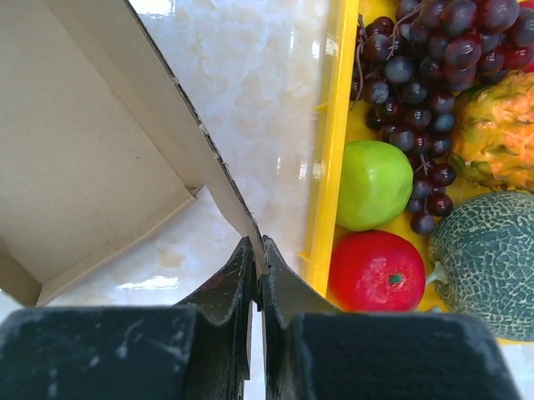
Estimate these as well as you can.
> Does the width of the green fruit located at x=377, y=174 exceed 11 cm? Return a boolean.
false
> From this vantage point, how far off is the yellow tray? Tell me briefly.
The depth of the yellow tray is 23 cm.
